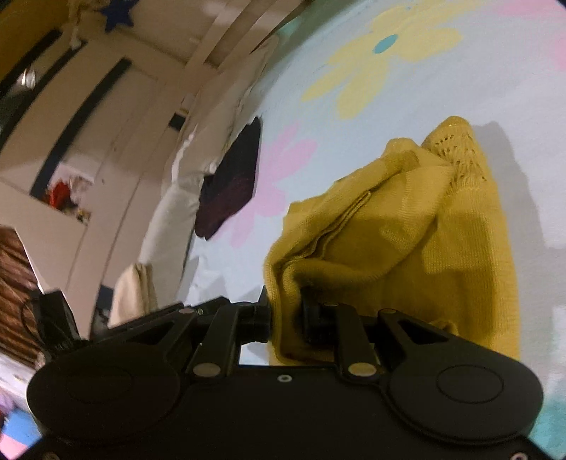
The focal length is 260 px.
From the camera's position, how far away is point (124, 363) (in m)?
0.052

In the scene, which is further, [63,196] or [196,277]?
[63,196]

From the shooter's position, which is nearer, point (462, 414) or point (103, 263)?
point (462, 414)

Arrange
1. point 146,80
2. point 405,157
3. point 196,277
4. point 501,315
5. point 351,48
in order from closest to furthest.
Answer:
point 501,315 < point 405,157 < point 351,48 < point 196,277 < point 146,80

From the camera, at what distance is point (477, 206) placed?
11.2 cm

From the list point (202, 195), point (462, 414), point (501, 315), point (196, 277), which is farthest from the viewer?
point (202, 195)

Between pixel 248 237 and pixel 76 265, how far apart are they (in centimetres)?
69.5

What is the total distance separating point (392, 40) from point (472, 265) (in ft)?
1.118

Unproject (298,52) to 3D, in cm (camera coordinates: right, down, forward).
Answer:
(2.7, -47.4, 57.2)

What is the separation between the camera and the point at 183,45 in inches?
35.84

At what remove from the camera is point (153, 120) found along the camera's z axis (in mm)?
908

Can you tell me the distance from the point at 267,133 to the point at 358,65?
226 mm

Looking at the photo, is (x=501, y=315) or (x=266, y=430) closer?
(x=266, y=430)

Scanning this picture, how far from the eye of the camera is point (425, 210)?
0.436 feet

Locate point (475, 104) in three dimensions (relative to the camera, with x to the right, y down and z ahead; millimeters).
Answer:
(156, -108, 159)

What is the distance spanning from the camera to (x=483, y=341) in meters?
0.094

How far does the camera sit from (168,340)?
67 mm

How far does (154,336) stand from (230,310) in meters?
0.030

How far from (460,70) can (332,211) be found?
8.32 inches

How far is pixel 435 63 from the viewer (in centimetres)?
20.5

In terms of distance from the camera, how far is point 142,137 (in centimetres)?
87.6

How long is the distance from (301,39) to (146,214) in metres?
0.773

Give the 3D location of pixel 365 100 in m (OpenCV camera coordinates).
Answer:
(0.095, -0.163, 0.284)
